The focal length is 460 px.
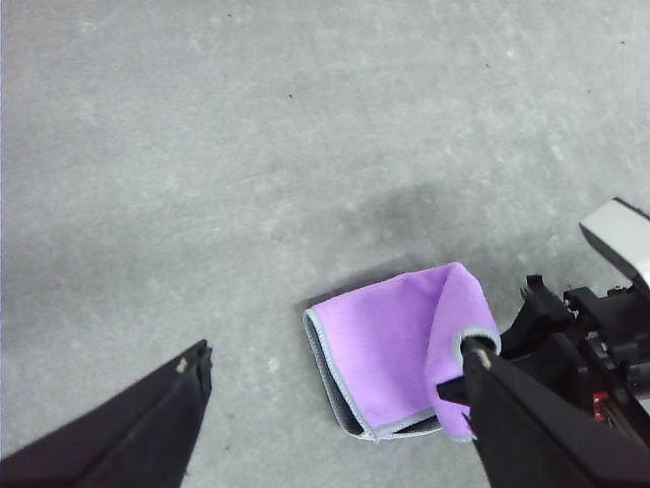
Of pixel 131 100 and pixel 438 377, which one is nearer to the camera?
pixel 438 377

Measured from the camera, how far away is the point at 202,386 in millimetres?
112

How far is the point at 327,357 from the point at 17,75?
1.007ft

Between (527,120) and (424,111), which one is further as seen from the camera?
(527,120)

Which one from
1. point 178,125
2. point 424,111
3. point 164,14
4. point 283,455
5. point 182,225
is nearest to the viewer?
point 283,455

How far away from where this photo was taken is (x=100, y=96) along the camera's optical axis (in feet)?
1.166

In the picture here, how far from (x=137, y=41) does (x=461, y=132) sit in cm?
30.3

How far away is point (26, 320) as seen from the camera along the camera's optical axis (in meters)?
0.297

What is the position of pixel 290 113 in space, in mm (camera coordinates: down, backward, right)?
(-114, -405, -41)

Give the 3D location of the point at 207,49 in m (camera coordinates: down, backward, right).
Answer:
(-0.166, -0.397, -0.112)

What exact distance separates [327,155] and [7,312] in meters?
0.259

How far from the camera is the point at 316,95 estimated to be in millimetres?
419

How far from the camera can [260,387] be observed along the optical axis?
330 mm

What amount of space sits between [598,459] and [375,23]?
0.469 meters

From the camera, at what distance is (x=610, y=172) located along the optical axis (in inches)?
20.17

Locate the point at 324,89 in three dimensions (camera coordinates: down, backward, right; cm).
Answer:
(-14.0, -42.4, -1.2)

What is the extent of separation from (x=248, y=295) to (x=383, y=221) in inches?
5.27

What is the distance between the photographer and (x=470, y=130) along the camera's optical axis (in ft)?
1.526

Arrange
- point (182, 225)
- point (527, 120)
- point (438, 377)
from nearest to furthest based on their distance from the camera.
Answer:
point (438, 377)
point (182, 225)
point (527, 120)

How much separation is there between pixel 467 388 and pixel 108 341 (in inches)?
10.53

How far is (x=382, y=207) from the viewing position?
40.5cm

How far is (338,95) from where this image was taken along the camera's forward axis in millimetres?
427

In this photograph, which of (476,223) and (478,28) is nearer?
(476,223)
